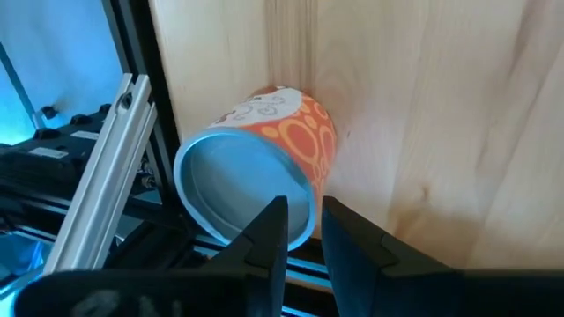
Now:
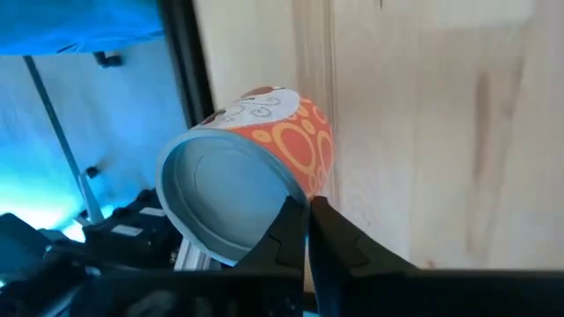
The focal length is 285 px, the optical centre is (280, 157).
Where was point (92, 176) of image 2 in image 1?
[49, 117]
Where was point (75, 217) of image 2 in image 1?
hidden
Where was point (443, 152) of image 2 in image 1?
[474, 10]
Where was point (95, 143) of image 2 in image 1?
[50, 79]
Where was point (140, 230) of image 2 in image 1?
[65, 153]
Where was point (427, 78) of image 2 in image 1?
out of view
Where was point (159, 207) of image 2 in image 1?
[97, 131]
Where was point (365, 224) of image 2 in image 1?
[344, 135]
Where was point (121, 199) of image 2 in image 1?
hidden
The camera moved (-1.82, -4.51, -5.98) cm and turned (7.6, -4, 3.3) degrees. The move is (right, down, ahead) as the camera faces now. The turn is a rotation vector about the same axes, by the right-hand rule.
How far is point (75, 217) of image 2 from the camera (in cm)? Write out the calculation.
Match in image 1: hidden, so can't triangulate
Depth by eye ≈ 171.2 cm
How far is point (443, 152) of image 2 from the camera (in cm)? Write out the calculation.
Match in image 1: (474, 10)
Lens distortion: small
With the camera's turn undone = (474, 10) rotated by (-7.6, 4, -3.3) degrees = (484, 38)
Parallax in y = 38 - 152 = -114 px
Pixels from centre = 38 - 157 = -119 px
Depth = (focal length · move down - pixels from centre · move ahead) / parallax = (285 · (-4.51) - (-119) · (-5.98)) / (-114) = (-1285.35 - 711.62) / (-114) = -1996.97 / (-114) = 17.5 cm
